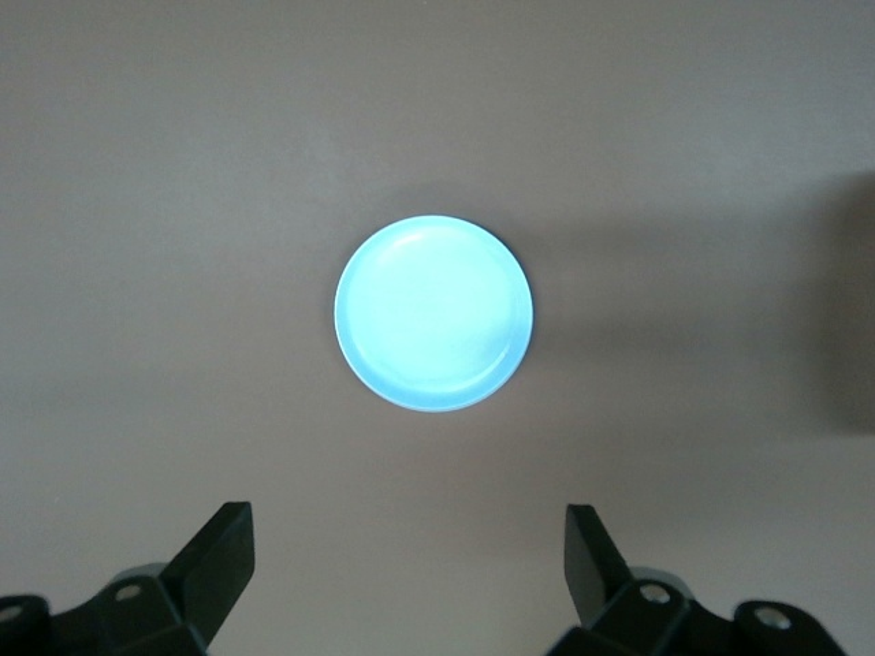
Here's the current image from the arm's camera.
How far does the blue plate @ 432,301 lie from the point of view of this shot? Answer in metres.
I'd estimate 0.509 m.
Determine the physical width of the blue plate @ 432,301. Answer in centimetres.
I'd say 18.5 cm.
